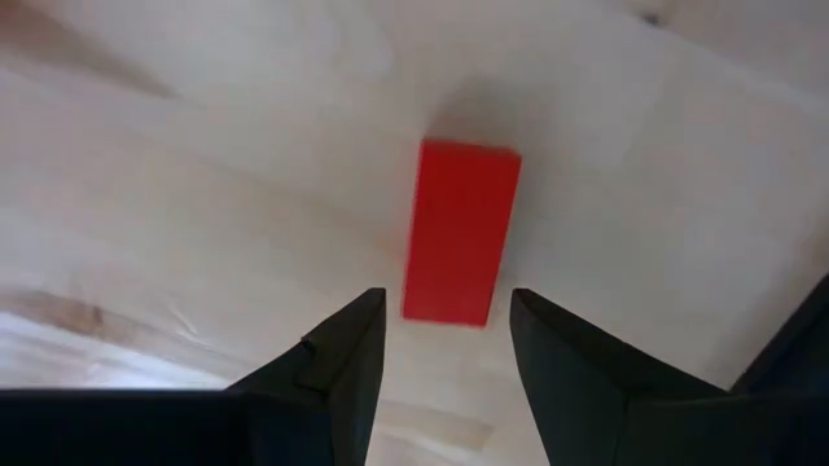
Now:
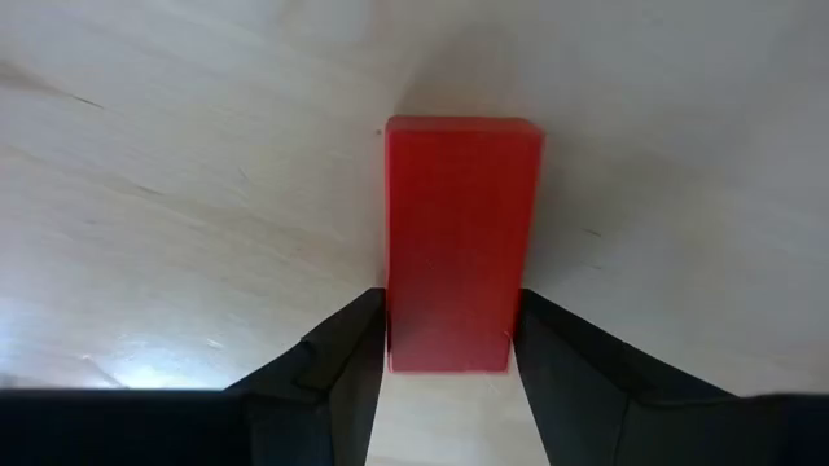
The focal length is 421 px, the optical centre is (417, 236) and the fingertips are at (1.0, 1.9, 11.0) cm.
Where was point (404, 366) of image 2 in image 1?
[411, 316]
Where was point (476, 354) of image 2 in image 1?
[465, 311]
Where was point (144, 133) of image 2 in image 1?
[242, 133]
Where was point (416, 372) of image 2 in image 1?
[420, 320]
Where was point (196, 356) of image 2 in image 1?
[256, 298]
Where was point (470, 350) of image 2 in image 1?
[461, 308]
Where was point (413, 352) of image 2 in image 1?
[419, 306]
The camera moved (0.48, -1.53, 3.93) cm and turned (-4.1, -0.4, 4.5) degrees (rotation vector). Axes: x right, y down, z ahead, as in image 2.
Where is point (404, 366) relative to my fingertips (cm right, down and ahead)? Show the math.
Match in image 1: (411, 316)
Lens distortion: small
Without the rotation = (411, 316) rotated by (4.1, 0.4, -4.5) degrees = (419, 285)
Shift in y = 285 - 366 = -81 px
Pixels from centre = 285 - 236 = 49 px
Depth = (focal length * move down - pixels from centre * move ahead) / shift = (421 * (-1.53) - 49 * 3.93) / (-81) = (-644.13 - 192.57) / (-81) = -836.7 / (-81) = 10.3 cm
Right of the camera = (x - centre x) * depth / focal length = (404 - 417) * 10.3 / 421 = -0.3 cm
Down from the camera = (y - centre y) * depth / focal length = (366 - 236) * 10.3 / 421 = 3.2 cm
From the fingertips = (right, down, depth) - fingertips = (-0.3, 3.2, 10.3) - (1.0, 1.9, 11.0) = (-1.3, 1.3, -0.7) cm
Between the fingers? yes
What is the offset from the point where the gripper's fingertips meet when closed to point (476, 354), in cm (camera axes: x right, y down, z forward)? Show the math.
Match in image 1: (465, 311)
Lens distortion: small
Without the rotation = (465, 311) rotated by (4.1, 0.4, -4.5) degrees = (472, 276)
Shift in y = 276 - 354 = -78 px
Pixels from centre = 276 - 236 = 40 px
Depth = (focal length * move down - pixels from centre * move ahead) / shift = (421 * (-1.53) - 40 * 3.93) / (-78) = (-644.13 - 157.2) / (-78) = -801.33 / (-78) = 10.3 cm
Right of the camera = (x - centre x) * depth / focal length = (476 - 417) * 10.3 / 421 = 1.4 cm
Down from the camera = (y - centre y) * depth / focal length = (354 - 236) * 10.3 / 421 = 2.9 cm
From the fingertips = (right, down, depth) - fingertips = (1.4, 2.9, 10.3) - (1.0, 1.9, 11.0) = (0.4, 1.0, -0.7) cm
Between the fingers? yes
